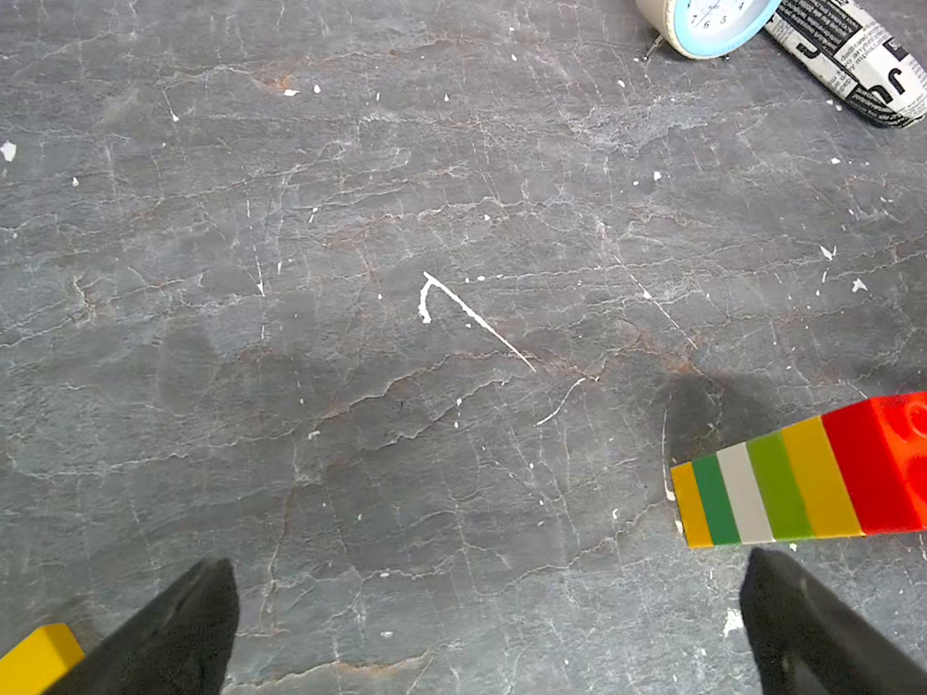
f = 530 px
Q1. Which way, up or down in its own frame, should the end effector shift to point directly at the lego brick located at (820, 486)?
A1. down

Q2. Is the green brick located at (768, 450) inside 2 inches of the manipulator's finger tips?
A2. no

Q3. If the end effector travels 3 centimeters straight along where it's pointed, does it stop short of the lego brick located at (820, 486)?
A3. yes

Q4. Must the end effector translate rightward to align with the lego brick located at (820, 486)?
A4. yes

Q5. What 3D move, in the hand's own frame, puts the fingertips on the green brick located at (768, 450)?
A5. right by 3.7 inches, down by 1.5 inches, forward by 3.0 inches

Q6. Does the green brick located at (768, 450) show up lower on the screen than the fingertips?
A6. no

